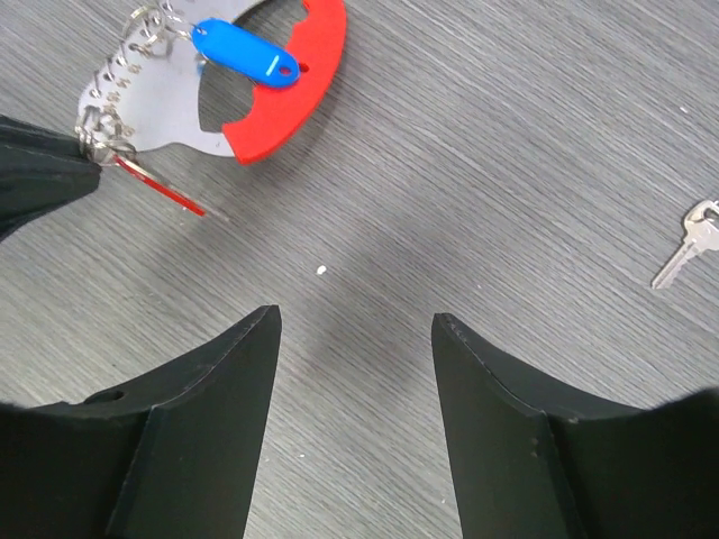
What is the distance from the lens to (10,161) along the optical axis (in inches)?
4.79

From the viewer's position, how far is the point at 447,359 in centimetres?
12.5

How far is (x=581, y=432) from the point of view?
0.165 feet

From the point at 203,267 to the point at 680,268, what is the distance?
246mm

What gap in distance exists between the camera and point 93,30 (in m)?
0.24

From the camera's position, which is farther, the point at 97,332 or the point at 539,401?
the point at 97,332

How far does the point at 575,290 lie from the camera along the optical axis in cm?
22.4

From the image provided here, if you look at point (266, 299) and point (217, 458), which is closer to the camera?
point (217, 458)

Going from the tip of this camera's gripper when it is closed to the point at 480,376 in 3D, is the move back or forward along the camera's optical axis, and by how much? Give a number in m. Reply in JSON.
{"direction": "back", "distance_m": 0.058}

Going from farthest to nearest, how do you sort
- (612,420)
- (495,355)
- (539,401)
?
(495,355), (539,401), (612,420)

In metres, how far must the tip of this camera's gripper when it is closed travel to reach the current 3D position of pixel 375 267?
0.08

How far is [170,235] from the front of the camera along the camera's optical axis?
0.23 meters

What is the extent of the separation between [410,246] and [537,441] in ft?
0.56

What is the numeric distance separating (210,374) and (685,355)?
9.31 inches

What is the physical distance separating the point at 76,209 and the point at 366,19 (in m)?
0.19

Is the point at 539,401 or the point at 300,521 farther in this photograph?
the point at 300,521

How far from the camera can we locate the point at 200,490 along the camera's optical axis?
8.1 centimetres

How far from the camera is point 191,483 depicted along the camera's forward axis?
7.6 cm

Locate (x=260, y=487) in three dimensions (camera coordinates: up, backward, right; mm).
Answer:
(-113, -227, -52)

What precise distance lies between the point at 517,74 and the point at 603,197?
0.08m

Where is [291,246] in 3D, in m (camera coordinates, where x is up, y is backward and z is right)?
(0.012, -0.230, -0.036)

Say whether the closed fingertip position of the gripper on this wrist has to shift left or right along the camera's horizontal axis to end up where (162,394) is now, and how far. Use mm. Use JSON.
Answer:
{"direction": "left", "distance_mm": 32}

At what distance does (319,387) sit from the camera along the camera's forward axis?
227mm

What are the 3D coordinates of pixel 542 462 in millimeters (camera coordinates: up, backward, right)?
(-27, -61, 25)

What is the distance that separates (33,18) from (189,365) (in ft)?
0.85

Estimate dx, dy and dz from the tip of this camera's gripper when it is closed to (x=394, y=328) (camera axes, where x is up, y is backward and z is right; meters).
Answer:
(-0.013, -0.077, 0.020)

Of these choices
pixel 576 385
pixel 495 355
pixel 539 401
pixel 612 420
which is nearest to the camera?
pixel 612 420
